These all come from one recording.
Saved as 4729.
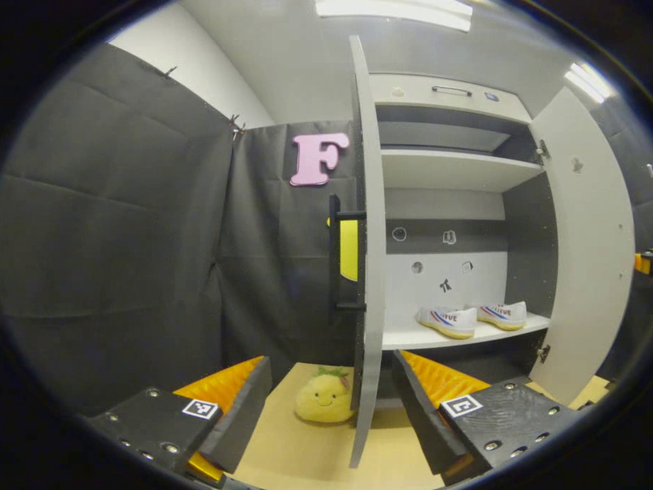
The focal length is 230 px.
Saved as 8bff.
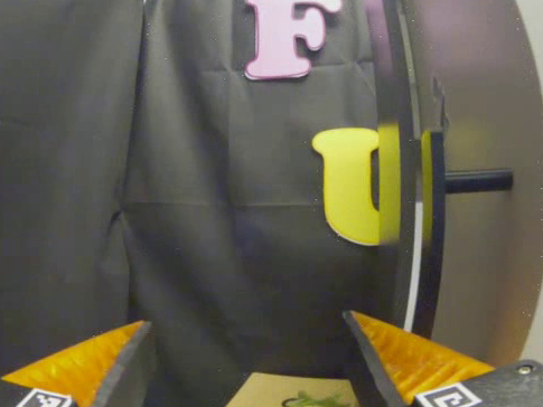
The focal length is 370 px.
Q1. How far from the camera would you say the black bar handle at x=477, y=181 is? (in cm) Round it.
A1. 14

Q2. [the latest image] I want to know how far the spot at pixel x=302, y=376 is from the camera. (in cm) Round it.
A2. 100

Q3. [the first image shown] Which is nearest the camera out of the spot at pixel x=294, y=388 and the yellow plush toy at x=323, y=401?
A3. yellow plush toy at x=323, y=401

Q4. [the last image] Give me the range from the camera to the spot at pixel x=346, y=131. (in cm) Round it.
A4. 93

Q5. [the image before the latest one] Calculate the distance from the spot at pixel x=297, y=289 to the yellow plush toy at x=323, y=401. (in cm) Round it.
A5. 58

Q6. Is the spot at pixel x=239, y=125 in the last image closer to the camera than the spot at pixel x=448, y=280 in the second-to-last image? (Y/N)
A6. N.

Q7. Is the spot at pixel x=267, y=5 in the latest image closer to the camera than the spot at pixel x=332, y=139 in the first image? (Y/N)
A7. Y.

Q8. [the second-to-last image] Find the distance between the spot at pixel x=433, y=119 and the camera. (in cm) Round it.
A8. 50

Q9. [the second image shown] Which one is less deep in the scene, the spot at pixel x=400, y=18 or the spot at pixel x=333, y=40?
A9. spot at pixel x=400, y=18

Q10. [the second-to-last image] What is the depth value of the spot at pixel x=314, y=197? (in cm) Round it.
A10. 109

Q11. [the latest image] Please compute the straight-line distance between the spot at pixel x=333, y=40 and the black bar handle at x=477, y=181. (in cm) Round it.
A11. 96

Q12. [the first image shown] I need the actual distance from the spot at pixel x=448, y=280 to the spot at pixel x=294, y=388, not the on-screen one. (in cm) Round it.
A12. 80

